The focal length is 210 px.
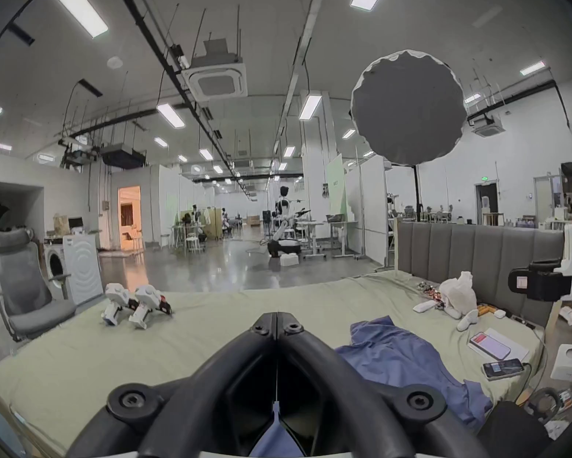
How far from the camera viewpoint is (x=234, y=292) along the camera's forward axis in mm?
1194

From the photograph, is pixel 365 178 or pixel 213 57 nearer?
pixel 213 57

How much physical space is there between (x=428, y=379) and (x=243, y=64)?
3757 mm

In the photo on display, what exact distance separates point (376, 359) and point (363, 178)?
11.651ft

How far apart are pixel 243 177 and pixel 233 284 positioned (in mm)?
5465

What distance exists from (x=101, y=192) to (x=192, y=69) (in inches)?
237.97

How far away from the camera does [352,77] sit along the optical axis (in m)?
5.043

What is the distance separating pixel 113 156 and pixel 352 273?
748.6 cm

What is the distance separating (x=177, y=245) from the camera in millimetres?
6163

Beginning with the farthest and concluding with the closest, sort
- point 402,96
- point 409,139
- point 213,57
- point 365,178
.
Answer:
1. point 365,178
2. point 213,57
3. point 409,139
4. point 402,96

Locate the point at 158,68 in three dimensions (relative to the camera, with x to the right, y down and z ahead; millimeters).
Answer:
(-3361, -4290, 3750)

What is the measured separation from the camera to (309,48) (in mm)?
3972

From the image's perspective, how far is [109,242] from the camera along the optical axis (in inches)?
224.60

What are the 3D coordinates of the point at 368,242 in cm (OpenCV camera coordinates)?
(149.0, 25.1, 357.2)

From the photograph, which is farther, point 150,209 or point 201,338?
point 150,209

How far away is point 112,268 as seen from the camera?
3.501 m

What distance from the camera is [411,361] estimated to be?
1.520 ft

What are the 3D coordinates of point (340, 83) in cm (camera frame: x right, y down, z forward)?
(179.9, -461.5, 544.1)

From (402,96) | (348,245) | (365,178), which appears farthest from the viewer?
(348,245)

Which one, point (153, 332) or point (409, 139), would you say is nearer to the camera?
point (153, 332)

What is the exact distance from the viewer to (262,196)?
7.796 metres

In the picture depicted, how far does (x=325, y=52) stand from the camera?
4.072 metres

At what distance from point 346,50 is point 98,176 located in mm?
8756
